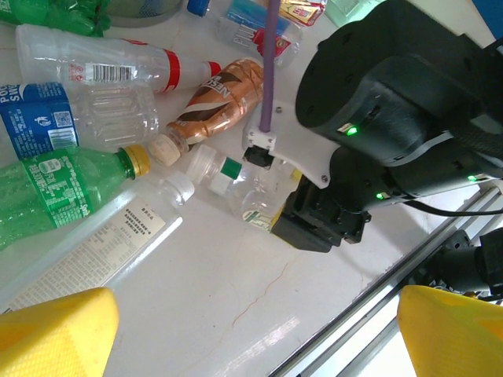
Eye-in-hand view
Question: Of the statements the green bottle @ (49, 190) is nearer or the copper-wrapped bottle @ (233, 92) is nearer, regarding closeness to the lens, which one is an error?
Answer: the copper-wrapped bottle is nearer

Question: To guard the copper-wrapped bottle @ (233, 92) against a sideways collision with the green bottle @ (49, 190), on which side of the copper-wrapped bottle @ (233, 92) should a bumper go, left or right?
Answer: left

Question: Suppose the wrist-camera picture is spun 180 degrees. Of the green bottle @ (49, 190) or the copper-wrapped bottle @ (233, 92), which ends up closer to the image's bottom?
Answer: the copper-wrapped bottle

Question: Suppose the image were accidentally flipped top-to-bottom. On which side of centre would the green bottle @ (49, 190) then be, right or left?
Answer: left

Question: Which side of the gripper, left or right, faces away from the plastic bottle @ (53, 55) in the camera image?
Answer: right

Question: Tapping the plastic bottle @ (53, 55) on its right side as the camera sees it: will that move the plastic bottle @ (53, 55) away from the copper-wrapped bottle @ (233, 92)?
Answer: yes

